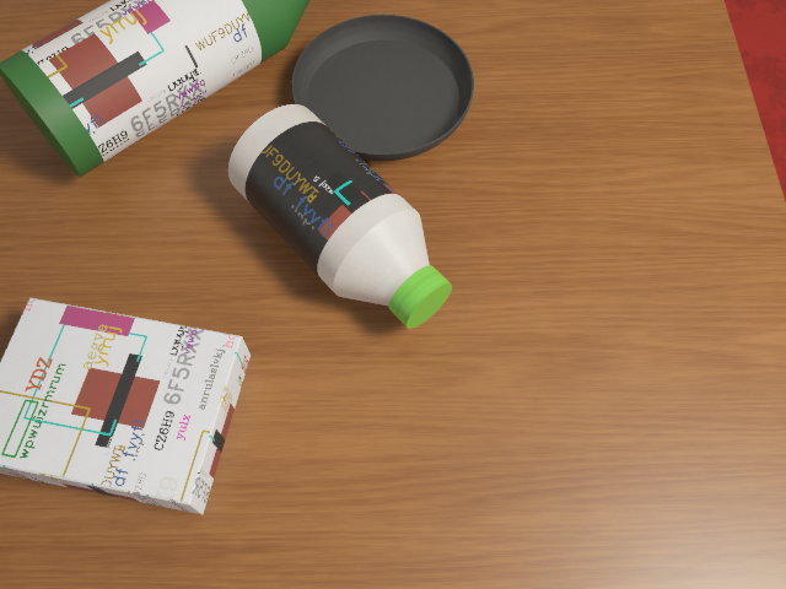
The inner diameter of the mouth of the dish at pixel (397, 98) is 4.2in.
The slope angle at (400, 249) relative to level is 34 deg.
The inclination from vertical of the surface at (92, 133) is 15 deg.
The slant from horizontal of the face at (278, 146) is 14 deg.
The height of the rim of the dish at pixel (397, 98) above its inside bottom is 0.5in.
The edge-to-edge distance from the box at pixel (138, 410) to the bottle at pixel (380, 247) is 1.9in.
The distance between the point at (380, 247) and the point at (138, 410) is 5.3in.
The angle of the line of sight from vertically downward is 26 deg.
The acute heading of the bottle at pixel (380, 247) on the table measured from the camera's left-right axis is 49 deg.
